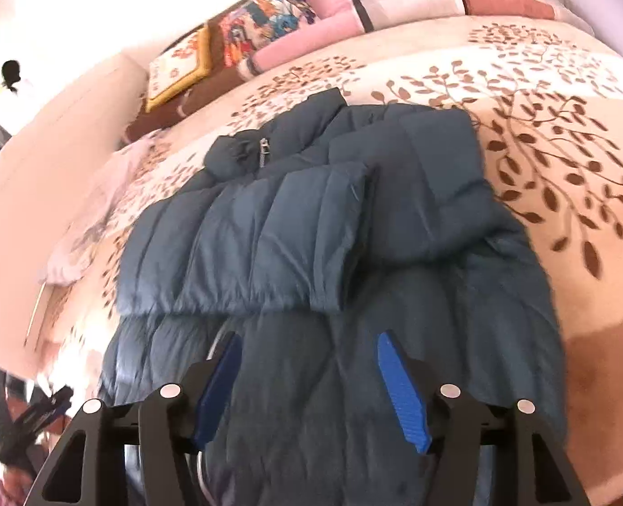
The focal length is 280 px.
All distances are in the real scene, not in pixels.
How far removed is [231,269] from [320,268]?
0.097m

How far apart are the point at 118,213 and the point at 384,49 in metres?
0.862

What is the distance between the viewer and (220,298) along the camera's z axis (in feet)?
0.841

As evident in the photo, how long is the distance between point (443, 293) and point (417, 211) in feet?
0.217

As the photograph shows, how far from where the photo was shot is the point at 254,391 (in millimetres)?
186

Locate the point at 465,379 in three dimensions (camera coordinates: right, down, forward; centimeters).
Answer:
(9.7, 7.7, 14.1)

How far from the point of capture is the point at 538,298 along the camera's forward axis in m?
0.143

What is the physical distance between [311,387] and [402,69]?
529 millimetres

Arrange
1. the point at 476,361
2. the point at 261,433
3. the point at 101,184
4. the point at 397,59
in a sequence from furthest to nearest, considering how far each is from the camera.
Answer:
the point at 101,184, the point at 397,59, the point at 261,433, the point at 476,361

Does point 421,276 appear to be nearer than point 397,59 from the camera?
Yes

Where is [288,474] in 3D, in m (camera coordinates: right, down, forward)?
(-0.016, 0.151, 0.146)

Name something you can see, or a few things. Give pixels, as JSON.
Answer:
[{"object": "bed", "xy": [557, 123]}]

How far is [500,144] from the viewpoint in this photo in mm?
247

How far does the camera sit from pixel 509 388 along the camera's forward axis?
123 mm

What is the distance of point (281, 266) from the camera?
22.8 centimetres

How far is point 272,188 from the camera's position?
0.267m

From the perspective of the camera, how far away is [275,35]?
0.739 m

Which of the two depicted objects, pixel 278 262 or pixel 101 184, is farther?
pixel 101 184
